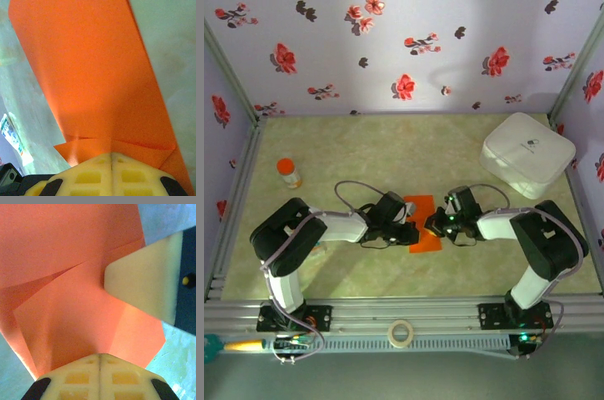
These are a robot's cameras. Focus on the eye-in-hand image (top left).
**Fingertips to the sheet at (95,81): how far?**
Looks like 4.7 cm.

